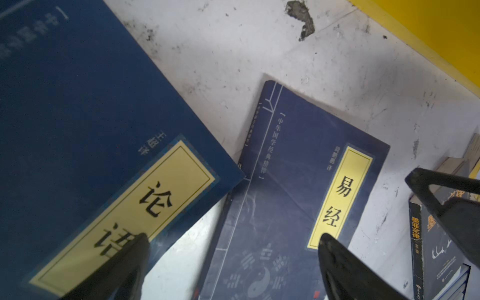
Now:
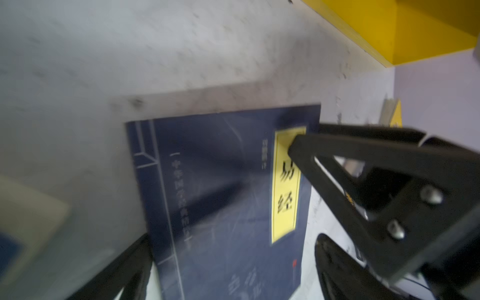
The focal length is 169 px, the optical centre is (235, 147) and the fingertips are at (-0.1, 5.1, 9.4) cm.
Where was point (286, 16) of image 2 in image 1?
[379, 49]
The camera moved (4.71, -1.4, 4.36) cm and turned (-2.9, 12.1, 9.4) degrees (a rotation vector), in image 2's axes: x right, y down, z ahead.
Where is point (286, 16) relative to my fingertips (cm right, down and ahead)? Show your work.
Match in image 1: (379, 49)
Lens distortion: small
Corrected for the turn = (379, 49) rotated by (2.9, -12.1, -9.4) degrees = (314, 33)
Shift in x = 314 - 286 = 28 px
Pixels from centre = 314 - 235 = 79 px
Depth = (focal length · move right - pixels from centre · move ahead) / shift = (169 · 4.71 - 79 · 4.36) / 28 = (795.99 - 344.44) / 28 = 451.55 / 28 = 16.1 cm
Right of the camera ≈ 4.9 cm
Down from the camera ≈ -11.8 cm
From the fingertips = (right, down, depth) - fingertips = (4.9, -11.8, 16.1) - (-0.1, 5.1, 9.4) = (5.0, -16.9, 6.7) cm
Between the fingers? no
